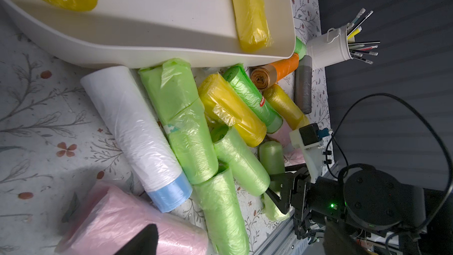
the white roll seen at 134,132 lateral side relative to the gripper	Left.
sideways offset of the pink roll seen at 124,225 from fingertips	Left 10.5 centimeters.
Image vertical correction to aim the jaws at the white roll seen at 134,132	Up.
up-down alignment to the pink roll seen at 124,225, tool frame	Down 4.9 centimeters.
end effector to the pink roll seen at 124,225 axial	4.0 centimeters.
